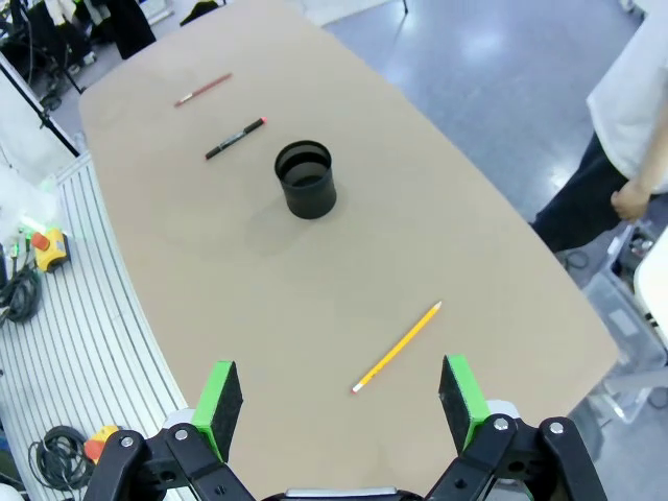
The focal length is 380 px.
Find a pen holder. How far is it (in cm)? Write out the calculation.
Position in the image: (303, 167)
Endpoints: (300, 141), (310, 218)
Span in pixels = √((310 - 300)² + (218 - 141)²) = 78 px
True span ≈ 12.1 cm
Distance = focal length × true span / span in pixels = 380 × 12.1 / 78 = 58.9 cm
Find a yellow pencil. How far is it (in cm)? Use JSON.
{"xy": [434, 308], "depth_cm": 52.9}
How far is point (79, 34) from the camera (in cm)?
208.7
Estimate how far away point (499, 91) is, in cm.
186.4
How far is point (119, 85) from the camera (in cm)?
77.8
